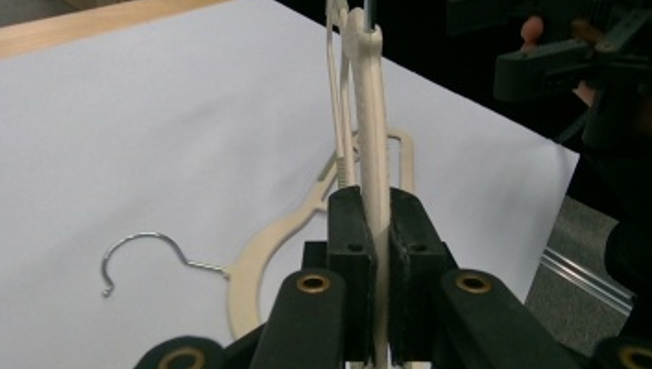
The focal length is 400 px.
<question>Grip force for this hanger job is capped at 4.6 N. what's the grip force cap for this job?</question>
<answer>4.6 N</answer>
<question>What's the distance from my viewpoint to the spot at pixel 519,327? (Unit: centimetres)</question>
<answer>5.9</answer>
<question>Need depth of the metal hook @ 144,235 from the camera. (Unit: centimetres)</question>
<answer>27.5</answer>
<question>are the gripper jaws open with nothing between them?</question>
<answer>No, they're closed around a cream-colored piece.</answer>
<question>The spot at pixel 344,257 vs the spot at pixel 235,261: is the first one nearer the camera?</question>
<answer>yes</answer>
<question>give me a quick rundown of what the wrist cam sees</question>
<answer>A black gripper is holding a cream hanger upright in front of the camera. Another cream hanger lies on a white surface behind it, with its hook pointing left. There's dark equipment and part of a hand at the upper right, and a grey floor at the lower right.</answer>
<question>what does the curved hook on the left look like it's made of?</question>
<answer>It looks like shiny silver metal.</answer>
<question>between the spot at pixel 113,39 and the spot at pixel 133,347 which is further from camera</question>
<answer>spot at pixel 113,39</answer>
